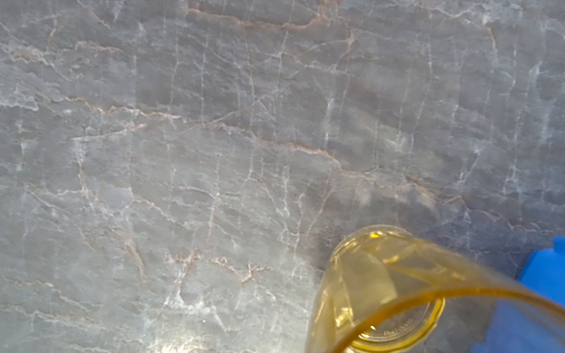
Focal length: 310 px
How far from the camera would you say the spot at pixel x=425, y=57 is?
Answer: approximately 0.158 metres
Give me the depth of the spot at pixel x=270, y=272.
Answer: approximately 0.164 metres
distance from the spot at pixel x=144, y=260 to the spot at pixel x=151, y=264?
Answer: approximately 0.004 metres
